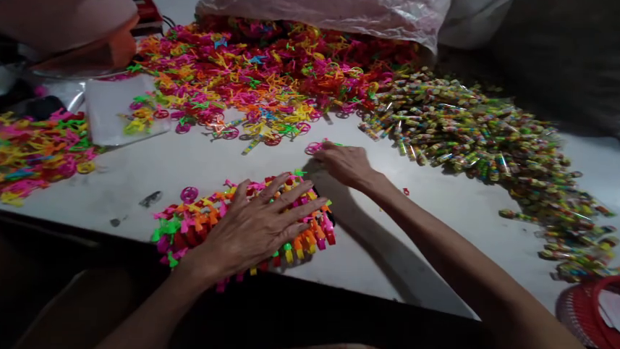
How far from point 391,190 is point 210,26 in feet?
2.317

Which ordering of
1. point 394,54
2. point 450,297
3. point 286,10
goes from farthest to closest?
1. point 394,54
2. point 286,10
3. point 450,297

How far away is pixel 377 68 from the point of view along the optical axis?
1.601 feet

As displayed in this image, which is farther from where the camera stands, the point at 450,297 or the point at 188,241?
the point at 450,297

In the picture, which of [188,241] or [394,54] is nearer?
[188,241]

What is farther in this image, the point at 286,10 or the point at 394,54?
the point at 394,54

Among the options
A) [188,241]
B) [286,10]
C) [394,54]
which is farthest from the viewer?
[394,54]

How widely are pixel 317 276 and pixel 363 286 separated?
2.62 inches

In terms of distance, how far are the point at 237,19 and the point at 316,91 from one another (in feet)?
1.099

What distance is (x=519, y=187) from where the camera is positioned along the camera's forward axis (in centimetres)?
43.2

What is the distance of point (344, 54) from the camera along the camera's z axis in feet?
1.601

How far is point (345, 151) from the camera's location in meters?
0.358

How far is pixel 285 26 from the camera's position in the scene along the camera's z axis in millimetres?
501

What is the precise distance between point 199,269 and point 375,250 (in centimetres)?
25.3

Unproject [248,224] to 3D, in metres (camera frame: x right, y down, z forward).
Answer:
(-0.067, 0.069, 0.264)

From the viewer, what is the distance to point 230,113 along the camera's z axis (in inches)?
19.11

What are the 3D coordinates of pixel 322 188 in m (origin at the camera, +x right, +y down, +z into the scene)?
(0.021, 0.031, 0.418)

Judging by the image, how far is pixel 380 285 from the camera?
0.367 m

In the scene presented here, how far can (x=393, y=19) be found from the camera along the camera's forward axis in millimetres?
389

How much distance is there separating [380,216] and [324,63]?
41.0 centimetres

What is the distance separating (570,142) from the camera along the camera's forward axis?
0.500 metres

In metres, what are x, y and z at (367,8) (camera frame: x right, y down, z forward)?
(0.112, -0.420, 0.377)

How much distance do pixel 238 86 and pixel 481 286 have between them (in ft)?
1.976
